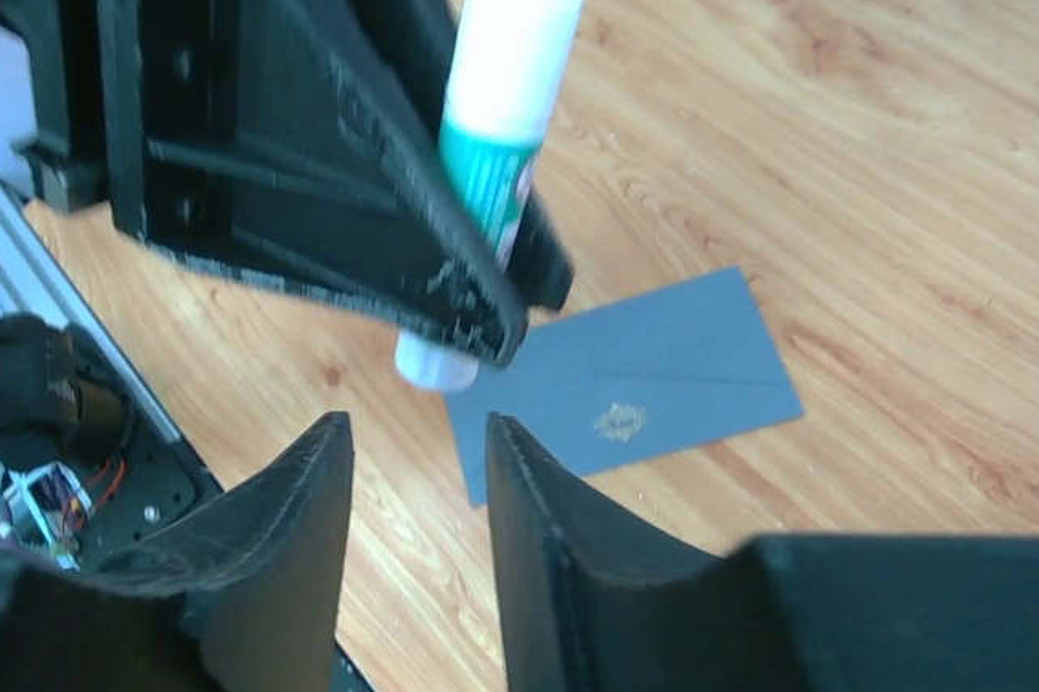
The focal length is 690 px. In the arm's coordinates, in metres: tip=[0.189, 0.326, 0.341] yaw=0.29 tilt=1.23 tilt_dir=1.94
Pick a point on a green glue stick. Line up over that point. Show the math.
Green glue stick: pixel (524, 4)
Where the gripper would land: (525, 538)
Error right in the image ≈ 0.036 m
Error up in the image ≈ 0.052 m
Image right, in the arm's axes = (cos(yaw), sin(yaw)) = (cos(0.29), sin(0.29)) = (0.958, 0.286)
Image up, in the arm's axes = (-sin(yaw), cos(yaw)) = (-0.286, 0.958)
Move = error right · image right + error up · image up = 0.036 · (0.958, 0.286) + 0.052 · (-0.286, 0.958) = (0.020, 0.060) m
Target = tip + move = (0.189, 0.326) + (0.020, 0.060) = (0.209, 0.386) m
Length of the move = √(0.020² + 0.060²) = 0.063 m
Lined up before moving (within 0.02 m)? 0.063 ≥ 0.02, so no
